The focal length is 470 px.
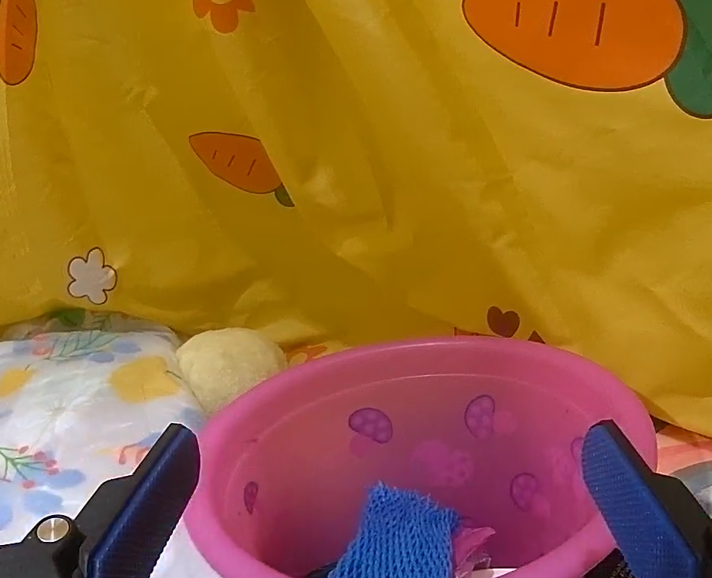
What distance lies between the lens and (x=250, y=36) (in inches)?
17.15

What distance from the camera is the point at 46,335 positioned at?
50.4 centimetres

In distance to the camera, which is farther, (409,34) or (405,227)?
(405,227)

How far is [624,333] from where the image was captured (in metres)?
0.284

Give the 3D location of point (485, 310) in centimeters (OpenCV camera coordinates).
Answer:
(12.7, 2.1, 45.4)

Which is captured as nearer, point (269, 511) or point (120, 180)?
point (269, 511)

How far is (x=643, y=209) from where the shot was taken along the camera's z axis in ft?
0.753

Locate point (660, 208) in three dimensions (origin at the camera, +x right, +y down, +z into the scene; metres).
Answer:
(0.165, -0.046, 0.219)

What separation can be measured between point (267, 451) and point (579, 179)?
0.847 feet

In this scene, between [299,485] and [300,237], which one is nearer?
[299,485]

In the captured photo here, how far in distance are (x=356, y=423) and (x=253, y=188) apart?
0.363m

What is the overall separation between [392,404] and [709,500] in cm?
23.9

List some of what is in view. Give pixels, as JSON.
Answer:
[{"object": "blue foam net", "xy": [396, 540]}, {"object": "pink bucket", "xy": [423, 490]}]

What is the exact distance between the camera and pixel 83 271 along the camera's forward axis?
1.595ft

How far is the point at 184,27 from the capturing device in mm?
439

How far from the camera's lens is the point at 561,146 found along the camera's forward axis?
0.258 m

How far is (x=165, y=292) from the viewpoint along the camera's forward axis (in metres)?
0.569

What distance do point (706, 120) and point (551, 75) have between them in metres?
0.091
